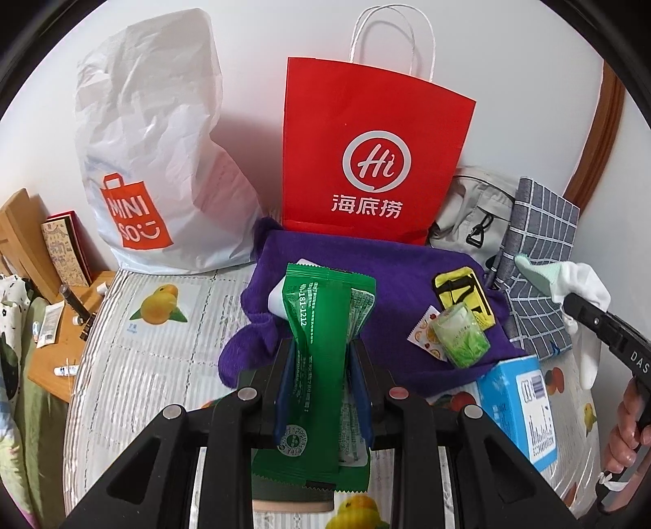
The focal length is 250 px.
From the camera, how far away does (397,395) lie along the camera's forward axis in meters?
0.074

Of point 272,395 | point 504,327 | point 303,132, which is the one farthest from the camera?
point 504,327

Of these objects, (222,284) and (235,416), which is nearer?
(235,416)

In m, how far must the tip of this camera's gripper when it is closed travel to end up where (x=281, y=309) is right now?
0.146

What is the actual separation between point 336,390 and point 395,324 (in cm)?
22.2

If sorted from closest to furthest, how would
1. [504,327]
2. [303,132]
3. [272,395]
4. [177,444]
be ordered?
[177,444]
[272,395]
[303,132]
[504,327]

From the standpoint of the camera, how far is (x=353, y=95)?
0.210 m

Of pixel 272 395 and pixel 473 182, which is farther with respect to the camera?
pixel 473 182

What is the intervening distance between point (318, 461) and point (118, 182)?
27.8 cm

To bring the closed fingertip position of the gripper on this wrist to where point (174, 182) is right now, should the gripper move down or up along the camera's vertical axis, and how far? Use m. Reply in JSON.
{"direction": "up", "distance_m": 0.128}

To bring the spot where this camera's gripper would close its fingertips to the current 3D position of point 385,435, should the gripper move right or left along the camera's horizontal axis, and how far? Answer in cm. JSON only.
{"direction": "right", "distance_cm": 2.0}

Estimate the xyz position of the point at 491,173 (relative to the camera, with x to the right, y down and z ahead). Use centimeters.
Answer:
(26.3, -17.0, 29.4)

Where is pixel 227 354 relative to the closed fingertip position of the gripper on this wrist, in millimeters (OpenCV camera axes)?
(-90, 33, 90)

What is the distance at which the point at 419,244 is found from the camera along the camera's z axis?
37.6cm

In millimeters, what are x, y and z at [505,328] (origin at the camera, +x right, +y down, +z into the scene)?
(284, 71, 306)

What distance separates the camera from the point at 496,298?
31.5cm

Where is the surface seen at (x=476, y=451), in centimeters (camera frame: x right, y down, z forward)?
(4.2, 4.6, 4.6)

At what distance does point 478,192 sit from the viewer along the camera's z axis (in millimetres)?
317

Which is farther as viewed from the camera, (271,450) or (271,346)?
(271,346)

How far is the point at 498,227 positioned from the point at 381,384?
15.62 inches

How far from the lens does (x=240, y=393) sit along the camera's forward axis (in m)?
0.075

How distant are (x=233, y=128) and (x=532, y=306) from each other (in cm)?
62.3

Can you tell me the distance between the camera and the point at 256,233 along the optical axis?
33.6 cm

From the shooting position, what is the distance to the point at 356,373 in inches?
3.70

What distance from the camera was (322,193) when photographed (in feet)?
1.011

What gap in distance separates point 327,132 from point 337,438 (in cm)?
28.0

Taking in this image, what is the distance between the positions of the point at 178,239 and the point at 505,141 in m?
0.581
